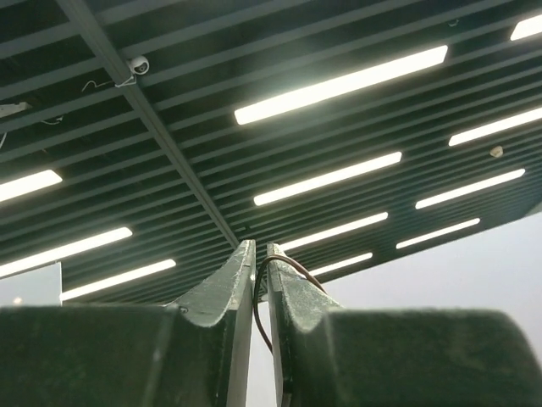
### How much distance separates the camera from point <329, 249>, in m? Use a full sentence.
Point <329, 249> sits 3.41m from the camera.

### How much distance separates the camera from point <135, 176>, in m? Use a full sentence.
Point <135, 176> sits 1.92m from the camera.

### How much distance separates the camera from point <78, 270>, in m? Use a full sentence.
Point <78, 270> sits 2.55m from the camera.

### How much distance separates the camera from point <255, 123>, in m? Use a full sentence.
Point <255, 123> sits 1.89m from the camera.

### How much distance separates the camera from point <157, 72>, in m? Use a full sentence.
Point <157, 72> sits 1.43m from the camera.

### How much distance separates the camera from point <195, 276>, in m? Use a full sentence.
Point <195, 276> sits 3.11m from the camera.

### What's the distance to point <201, 239> from the camera position, in m? Use a full sentence.
The camera sees point <201, 239> at a depth of 2.65m.

